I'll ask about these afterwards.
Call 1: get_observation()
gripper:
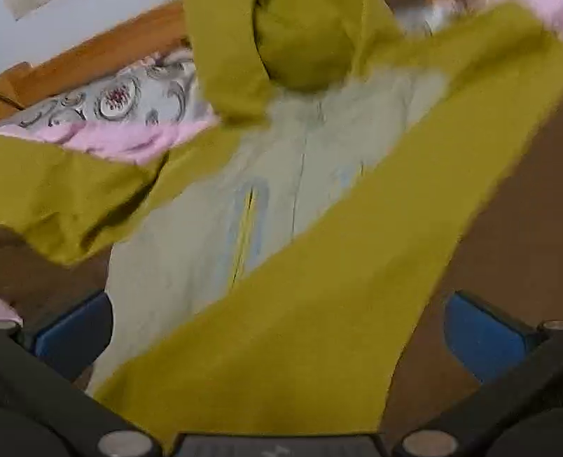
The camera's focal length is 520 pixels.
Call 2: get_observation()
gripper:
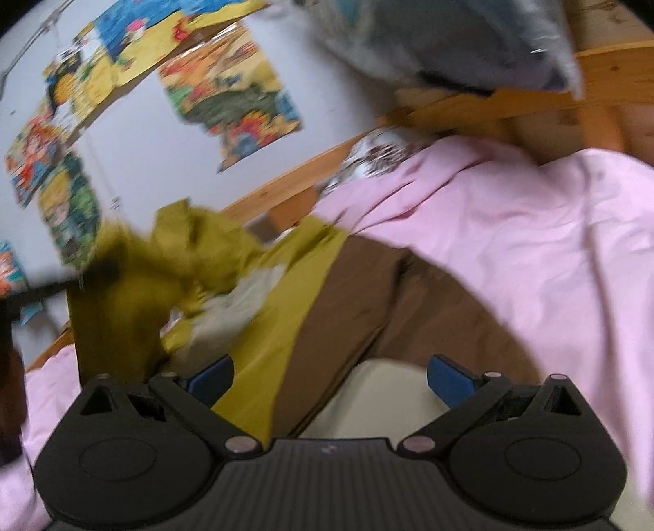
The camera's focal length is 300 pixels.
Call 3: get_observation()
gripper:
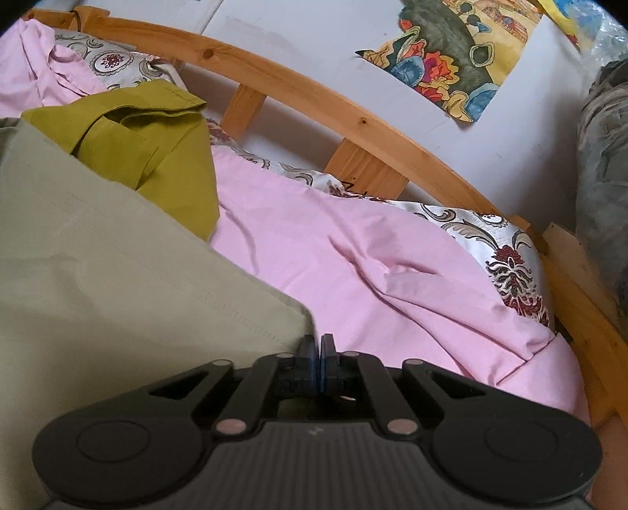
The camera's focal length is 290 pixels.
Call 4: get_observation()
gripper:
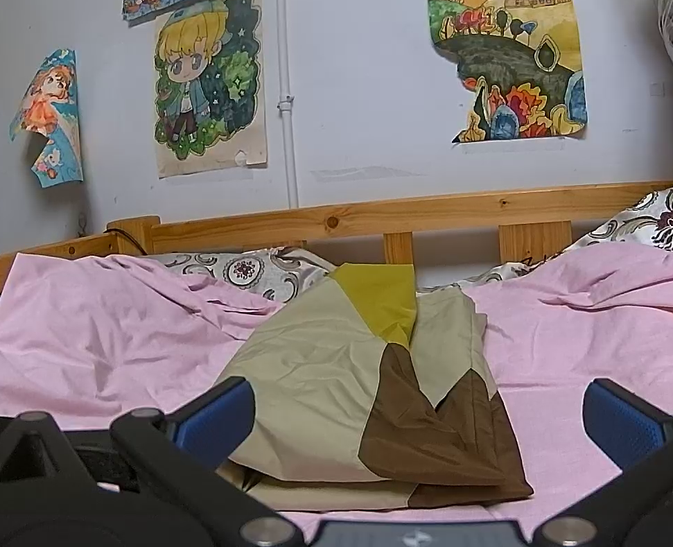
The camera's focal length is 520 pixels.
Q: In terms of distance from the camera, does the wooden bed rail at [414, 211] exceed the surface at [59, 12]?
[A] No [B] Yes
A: A
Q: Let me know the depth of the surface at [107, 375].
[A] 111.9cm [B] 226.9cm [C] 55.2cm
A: C
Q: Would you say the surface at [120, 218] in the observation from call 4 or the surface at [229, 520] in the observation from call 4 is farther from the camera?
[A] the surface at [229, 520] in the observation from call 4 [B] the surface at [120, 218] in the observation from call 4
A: B
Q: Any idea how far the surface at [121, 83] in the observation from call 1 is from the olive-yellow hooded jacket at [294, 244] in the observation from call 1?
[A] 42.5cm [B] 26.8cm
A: A
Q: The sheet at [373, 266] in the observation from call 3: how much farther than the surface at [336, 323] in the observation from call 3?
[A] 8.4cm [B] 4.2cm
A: B
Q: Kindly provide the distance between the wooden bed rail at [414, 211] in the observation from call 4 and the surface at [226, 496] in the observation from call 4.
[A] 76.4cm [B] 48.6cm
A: A
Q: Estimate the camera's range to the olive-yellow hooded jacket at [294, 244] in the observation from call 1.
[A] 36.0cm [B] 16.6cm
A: A
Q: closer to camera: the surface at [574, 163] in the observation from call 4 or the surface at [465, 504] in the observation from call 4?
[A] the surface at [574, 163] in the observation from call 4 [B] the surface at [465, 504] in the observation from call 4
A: B
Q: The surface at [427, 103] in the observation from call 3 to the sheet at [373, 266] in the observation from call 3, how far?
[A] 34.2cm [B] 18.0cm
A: A
